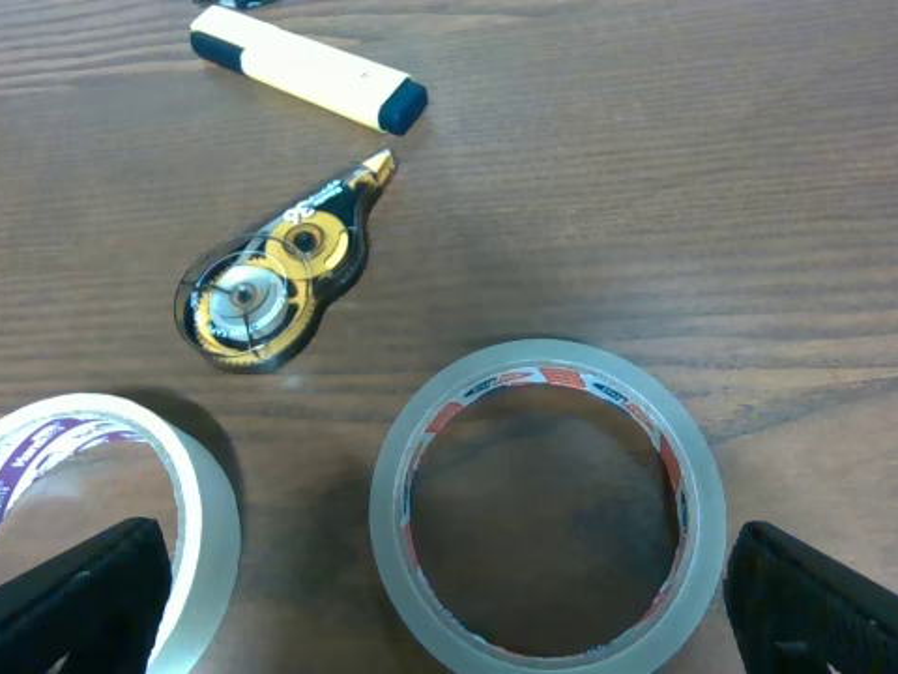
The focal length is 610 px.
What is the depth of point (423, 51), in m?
0.26
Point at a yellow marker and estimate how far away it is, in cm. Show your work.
Location: (345, 83)
Edge pixels: (297, 96), (317, 42)
Apparent size = sqrt((317 - 297)**2 + (96 - 42)**2) = 58 px
True size ~ 2.5 cm
Depth = focal length * true size / apparent size = 610 * 2.5 / 58 = 26.3 cm
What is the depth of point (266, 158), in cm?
24.7
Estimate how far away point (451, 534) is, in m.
0.17
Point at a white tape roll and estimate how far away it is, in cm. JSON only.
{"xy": [535, 362], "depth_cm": 18.0}
